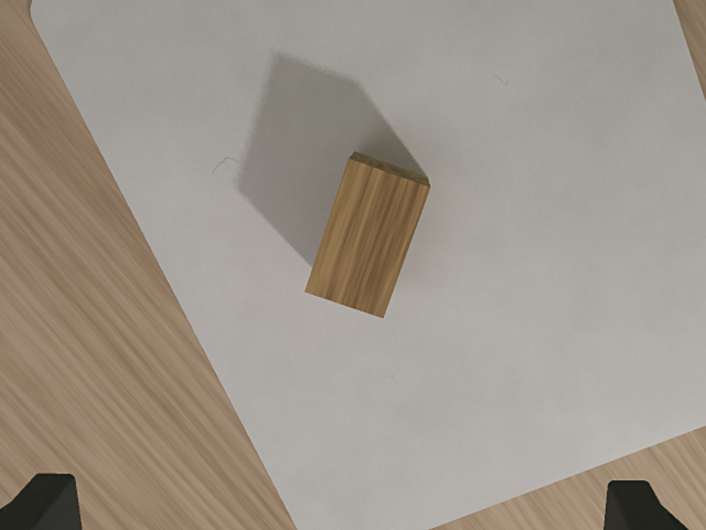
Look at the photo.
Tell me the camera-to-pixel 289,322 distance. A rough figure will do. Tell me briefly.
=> Estimated at 33 centimeters.
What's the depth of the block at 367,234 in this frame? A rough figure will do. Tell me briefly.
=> Depth: 28 centimeters.
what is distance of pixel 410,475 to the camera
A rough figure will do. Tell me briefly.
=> Somewhere near 34 centimeters.
